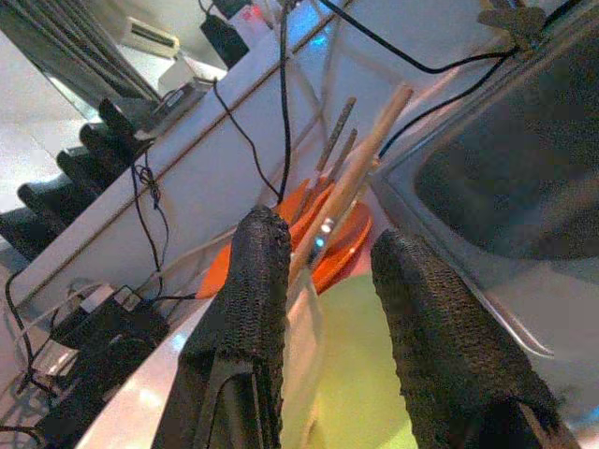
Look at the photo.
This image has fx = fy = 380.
Please compare the spot at pixel column 423, row 81 and the spot at pixel column 543, row 354 and say which is nearer to the camera. Reply in plain English.
The spot at pixel column 543, row 354 is closest.
depth check: the spot at pixel column 63, row 411 beyond the spot at pixel column 480, row 86? (Y/N)
N
The spot at pixel column 281, row 192 is how far from the camera? Reply in plain English.
Roughly 19.9 in.
Now find how far the spot at pixel column 63, row 411 is from the spot at pixel column 423, row 81. Reply in plain English.
About 21.7 in, straight-line.
Distance of the spot at pixel column 99, row 303 from the lens? Reply in plain English.
21.7 in, roughly.
How far away from the viewer does the spot at pixel column 104, row 121 sit? Reply in plain English.
The depth is 22.8 in.
